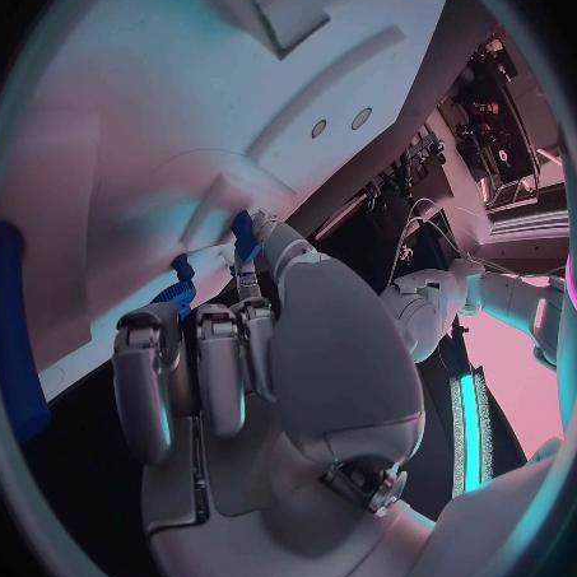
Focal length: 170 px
Measured from the camera, the spot at (366, 113) is 0.104 m away.
The spot at (359, 240) lies at roughly 2.360 m from the camera.
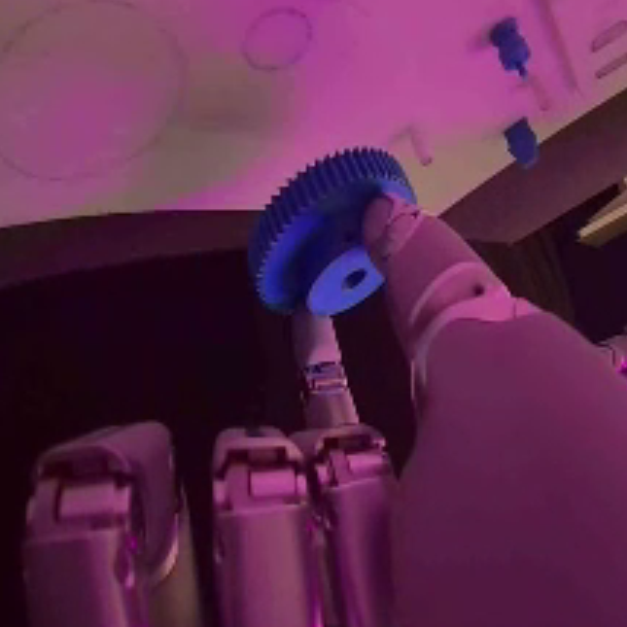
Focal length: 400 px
Measured from the camera, the spot at (296, 51) is 0.136 m away.
The spot at (459, 106) lies at roughly 0.205 m from the camera.
